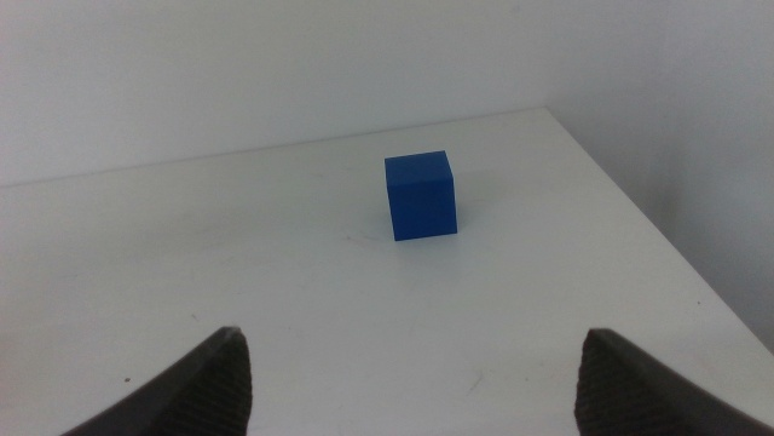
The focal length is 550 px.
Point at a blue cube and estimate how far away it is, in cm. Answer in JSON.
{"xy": [420, 179], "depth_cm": 41.0}
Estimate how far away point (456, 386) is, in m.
0.305
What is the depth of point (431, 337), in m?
0.341
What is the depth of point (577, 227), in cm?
42.4
